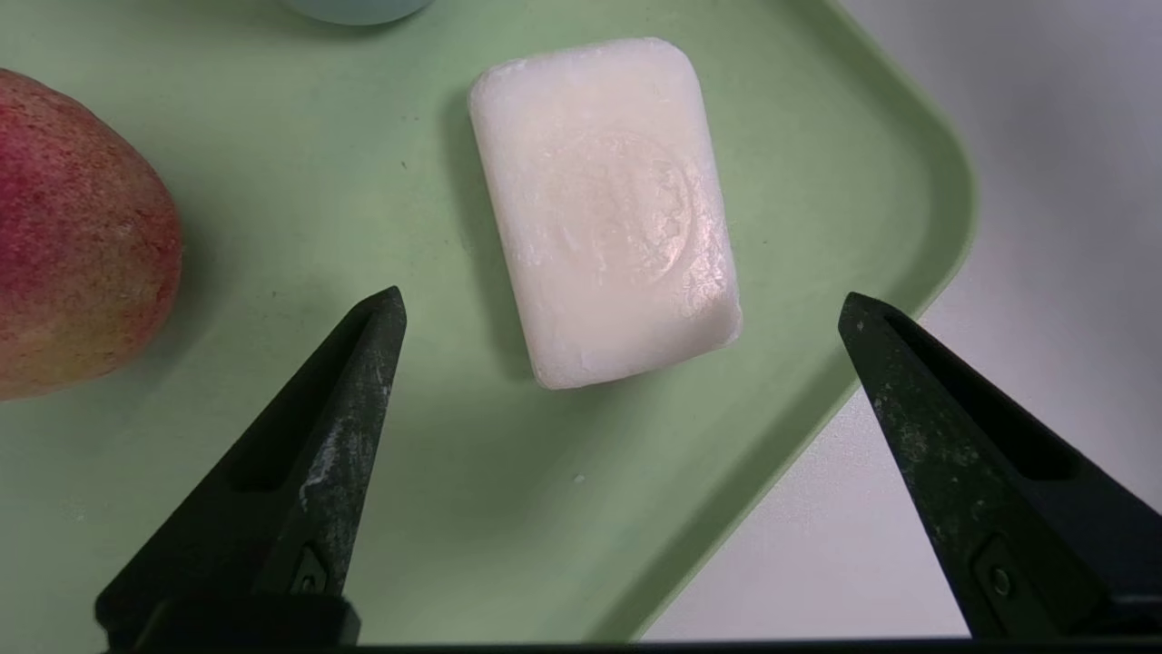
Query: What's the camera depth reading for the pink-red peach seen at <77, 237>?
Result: ~0.119 m
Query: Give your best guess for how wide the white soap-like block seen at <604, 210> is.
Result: ~0.059 m
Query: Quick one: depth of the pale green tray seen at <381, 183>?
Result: ~0.170 m
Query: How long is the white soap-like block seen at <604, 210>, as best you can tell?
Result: ~0.084 m
